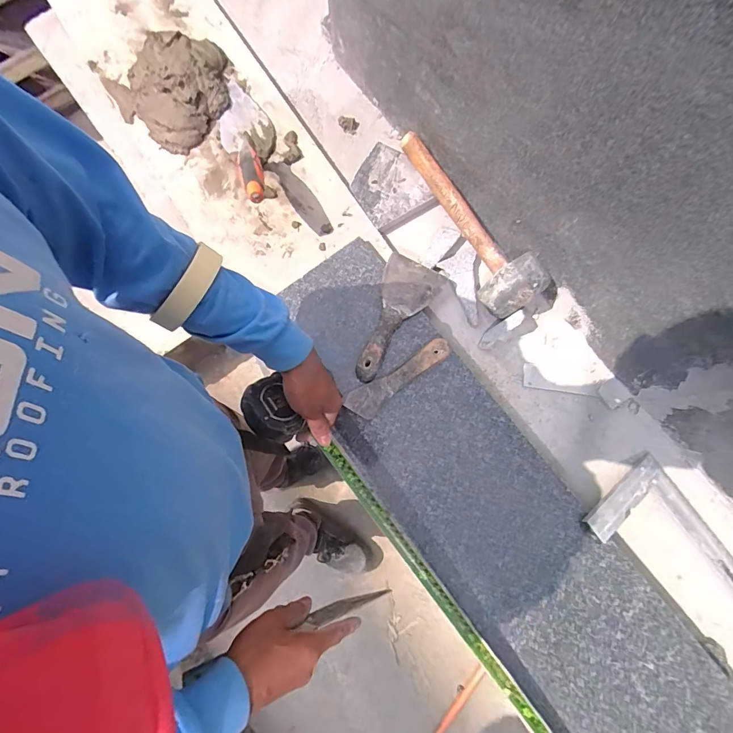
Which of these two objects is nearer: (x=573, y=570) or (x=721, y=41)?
(x=721, y=41)

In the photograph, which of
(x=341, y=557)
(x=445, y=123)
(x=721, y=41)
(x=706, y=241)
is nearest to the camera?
(x=721, y=41)

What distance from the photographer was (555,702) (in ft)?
1.688

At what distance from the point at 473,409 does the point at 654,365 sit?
9.54 inches

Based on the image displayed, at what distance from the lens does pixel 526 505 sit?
0.551m

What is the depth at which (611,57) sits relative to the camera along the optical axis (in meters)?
0.351

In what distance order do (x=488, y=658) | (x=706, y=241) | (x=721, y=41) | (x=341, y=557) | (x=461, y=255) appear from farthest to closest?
(x=341, y=557) → (x=461, y=255) → (x=488, y=658) → (x=706, y=241) → (x=721, y=41)

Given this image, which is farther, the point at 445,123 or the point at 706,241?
the point at 445,123

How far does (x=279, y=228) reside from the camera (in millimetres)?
652

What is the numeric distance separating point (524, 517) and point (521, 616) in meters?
0.128

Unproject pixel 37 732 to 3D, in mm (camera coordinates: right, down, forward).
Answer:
(-101, 113, 124)

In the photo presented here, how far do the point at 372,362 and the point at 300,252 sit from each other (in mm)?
227

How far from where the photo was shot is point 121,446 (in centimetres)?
22.6

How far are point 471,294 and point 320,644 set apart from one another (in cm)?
50.1

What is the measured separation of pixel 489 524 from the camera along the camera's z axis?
0.545 m

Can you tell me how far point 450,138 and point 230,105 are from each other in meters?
0.389

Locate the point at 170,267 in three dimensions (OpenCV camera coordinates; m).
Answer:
(-0.175, -0.089, 0.359)

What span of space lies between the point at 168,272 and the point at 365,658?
1.303 metres

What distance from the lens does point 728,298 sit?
0.397 m

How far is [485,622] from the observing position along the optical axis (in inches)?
20.89

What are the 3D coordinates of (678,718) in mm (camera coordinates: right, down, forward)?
(398, 448, 511)

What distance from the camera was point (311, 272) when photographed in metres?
0.621
